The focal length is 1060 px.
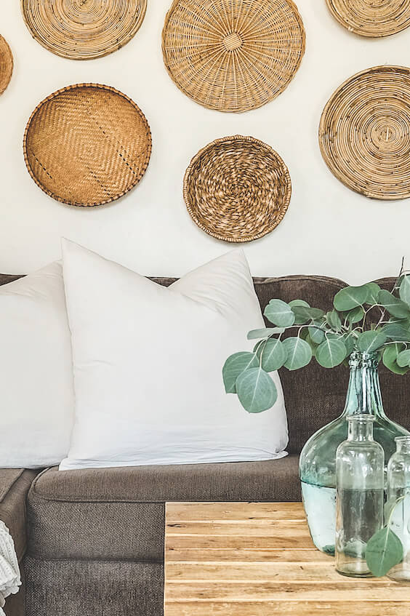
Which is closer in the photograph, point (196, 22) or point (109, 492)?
point (109, 492)

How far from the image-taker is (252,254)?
3.29 metres

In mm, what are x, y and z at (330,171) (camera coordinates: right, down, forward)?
(378, -409, 3283)

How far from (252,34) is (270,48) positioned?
0.22ft

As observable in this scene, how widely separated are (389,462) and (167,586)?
0.34 meters

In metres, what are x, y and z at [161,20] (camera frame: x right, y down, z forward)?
(-0.13, -0.87, 3.31)

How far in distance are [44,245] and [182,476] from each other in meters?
1.20

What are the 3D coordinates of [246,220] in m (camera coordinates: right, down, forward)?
(0.13, -0.26, 3.27)

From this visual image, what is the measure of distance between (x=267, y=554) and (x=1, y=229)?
197 centimetres

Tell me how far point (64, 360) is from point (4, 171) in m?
0.87

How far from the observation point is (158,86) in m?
3.29

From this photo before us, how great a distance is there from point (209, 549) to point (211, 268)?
1.28 metres

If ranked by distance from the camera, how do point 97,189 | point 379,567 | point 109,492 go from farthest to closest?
1. point 97,189
2. point 109,492
3. point 379,567

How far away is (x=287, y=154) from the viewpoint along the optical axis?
3.29 metres

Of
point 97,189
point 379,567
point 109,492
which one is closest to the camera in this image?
point 379,567

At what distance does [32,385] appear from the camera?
2595 mm

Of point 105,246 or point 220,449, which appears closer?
point 220,449

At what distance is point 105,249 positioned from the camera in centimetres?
327

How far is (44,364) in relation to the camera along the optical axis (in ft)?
8.63

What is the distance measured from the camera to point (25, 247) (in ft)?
10.7

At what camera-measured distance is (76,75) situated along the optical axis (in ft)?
10.8

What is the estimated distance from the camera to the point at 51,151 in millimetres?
3261

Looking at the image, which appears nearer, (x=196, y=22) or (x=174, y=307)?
(x=174, y=307)
